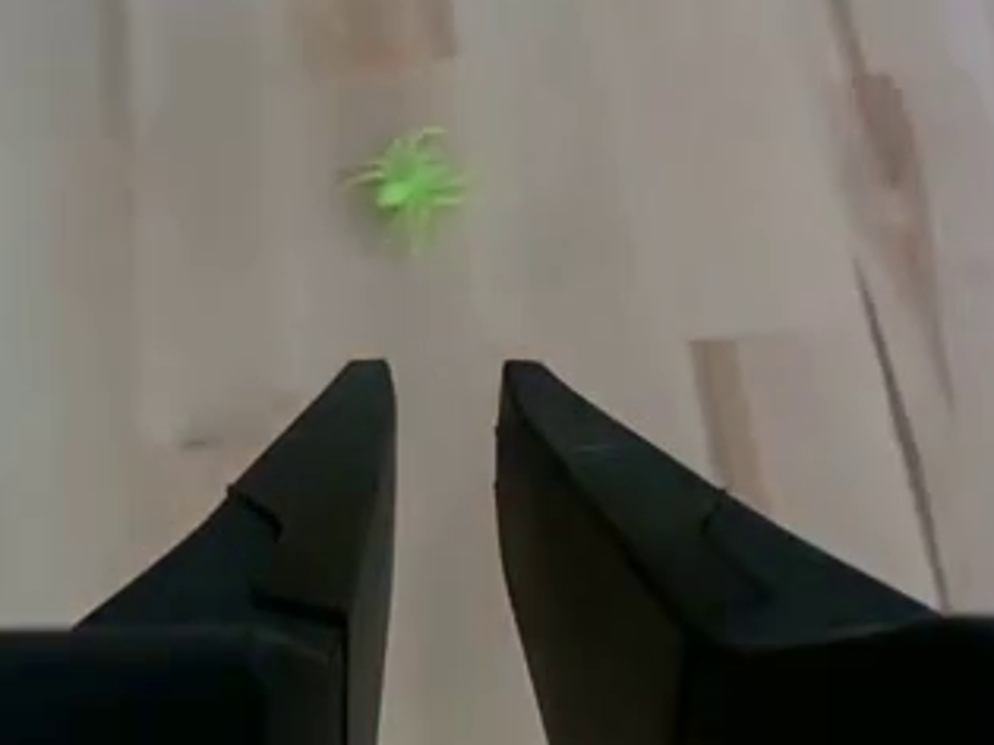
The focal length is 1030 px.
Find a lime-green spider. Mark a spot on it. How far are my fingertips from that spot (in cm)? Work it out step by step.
Where the fingertips would meet: pixel (465, 422), depth ≈ 10.9 cm
Lime-green spider: pixel (411, 175), depth ≈ 25.6 cm
Ahead = object depth - fingertip depth = 25.6 - 10.9 = 14.7 cm
Right of the fingertips ≈ 0.1 cm
Down from the fingertips ≈ -3.7 cm
Distance = √(ahead² + right² + down²) = √(14.7² + 0.1² + (-3.7)²) = 15.2 cm
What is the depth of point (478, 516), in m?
0.231
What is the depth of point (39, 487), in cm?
23.5
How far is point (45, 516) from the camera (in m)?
0.233
